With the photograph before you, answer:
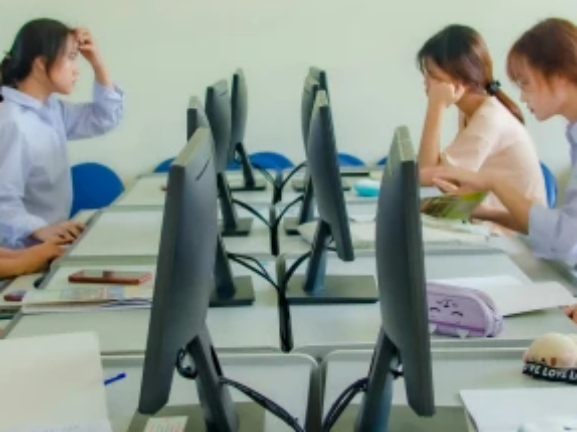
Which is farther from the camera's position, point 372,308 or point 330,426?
point 372,308

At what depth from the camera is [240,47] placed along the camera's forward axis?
4561 mm

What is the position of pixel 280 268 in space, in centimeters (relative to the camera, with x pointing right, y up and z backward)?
(-2, -11, -237)

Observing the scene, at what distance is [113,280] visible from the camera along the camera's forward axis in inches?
90.6

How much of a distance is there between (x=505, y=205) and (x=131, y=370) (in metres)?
1.67

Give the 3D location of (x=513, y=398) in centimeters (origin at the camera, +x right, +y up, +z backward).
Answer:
(31, -25, -150)

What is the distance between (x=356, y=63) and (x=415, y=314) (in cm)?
348

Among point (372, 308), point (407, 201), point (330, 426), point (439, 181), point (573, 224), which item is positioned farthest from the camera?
point (439, 181)

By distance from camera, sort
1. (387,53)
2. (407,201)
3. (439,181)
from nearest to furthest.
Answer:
(407,201), (439,181), (387,53)

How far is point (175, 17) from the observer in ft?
14.9

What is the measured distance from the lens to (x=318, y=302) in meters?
2.14

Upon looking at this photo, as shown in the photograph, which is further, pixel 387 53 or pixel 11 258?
pixel 387 53

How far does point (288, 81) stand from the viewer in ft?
15.0

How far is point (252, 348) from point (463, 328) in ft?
1.20

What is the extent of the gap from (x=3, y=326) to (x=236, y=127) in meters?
1.35

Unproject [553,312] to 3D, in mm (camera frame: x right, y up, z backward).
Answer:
(506, -182, -2059)

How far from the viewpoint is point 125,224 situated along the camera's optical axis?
10.3 ft

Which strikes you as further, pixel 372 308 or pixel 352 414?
pixel 372 308

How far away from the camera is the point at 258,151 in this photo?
182 inches

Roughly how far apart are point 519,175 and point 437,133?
74 centimetres

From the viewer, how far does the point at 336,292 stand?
2170mm

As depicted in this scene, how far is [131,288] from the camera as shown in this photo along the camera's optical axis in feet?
7.33

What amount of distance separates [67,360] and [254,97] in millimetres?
3146
